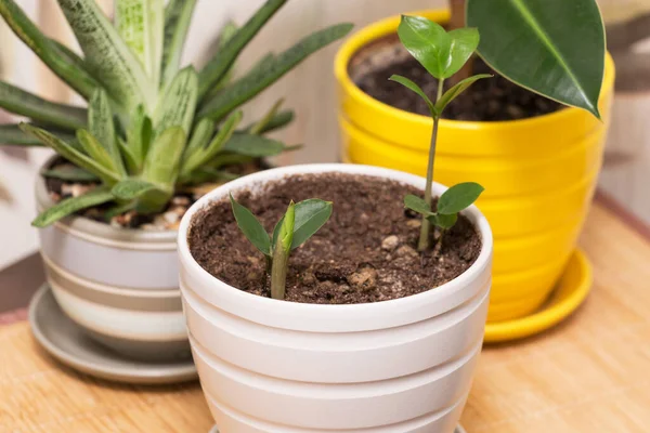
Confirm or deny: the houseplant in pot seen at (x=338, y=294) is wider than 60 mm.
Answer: Yes
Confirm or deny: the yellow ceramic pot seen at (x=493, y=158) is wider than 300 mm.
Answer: No
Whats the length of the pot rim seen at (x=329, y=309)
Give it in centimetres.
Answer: close to 12.6 cm
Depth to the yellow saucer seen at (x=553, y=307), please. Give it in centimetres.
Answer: I'd say 72.9 cm.
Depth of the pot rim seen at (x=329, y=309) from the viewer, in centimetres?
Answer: Estimated at 53.7 cm.
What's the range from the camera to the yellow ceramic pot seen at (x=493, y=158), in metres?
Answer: The yellow ceramic pot seen at (x=493, y=158) sits about 0.665 m away.
